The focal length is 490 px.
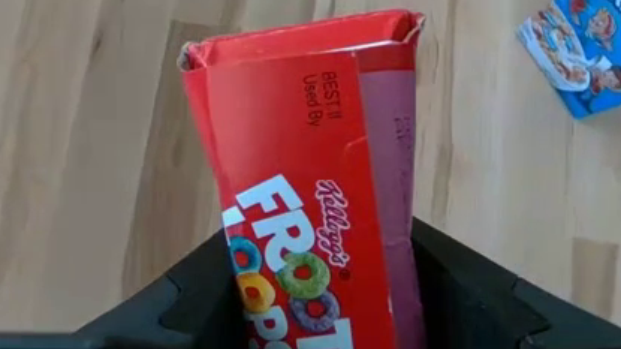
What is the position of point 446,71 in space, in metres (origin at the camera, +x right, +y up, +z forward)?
(0.089, 0.068, 0.318)

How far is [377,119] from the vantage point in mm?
71

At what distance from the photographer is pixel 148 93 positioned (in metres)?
0.29

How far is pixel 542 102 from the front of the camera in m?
0.33

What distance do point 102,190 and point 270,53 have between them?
23.6 cm

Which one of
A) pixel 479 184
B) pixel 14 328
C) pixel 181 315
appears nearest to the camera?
pixel 181 315

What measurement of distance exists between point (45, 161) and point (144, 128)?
59 mm

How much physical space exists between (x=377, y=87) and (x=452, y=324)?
3.8 cm

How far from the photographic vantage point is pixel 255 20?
11.92 inches

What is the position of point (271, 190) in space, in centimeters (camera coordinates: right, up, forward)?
(-0.6, -0.2, 7.1)

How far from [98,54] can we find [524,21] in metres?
0.28

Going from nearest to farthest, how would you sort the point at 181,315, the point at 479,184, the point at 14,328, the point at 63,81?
1. the point at 181,315
2. the point at 14,328
3. the point at 63,81
4. the point at 479,184

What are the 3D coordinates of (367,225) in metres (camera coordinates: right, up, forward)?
(0.008, -0.007, 0.071)

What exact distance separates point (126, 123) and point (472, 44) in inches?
8.97

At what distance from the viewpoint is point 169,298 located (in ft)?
0.22

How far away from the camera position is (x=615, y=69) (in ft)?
0.91

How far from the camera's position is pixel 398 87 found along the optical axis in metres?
0.07

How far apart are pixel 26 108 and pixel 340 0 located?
0.20 m

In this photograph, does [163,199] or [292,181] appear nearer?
[292,181]

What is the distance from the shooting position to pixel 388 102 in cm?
7.2

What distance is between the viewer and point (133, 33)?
290 mm

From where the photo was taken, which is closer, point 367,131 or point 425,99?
point 367,131
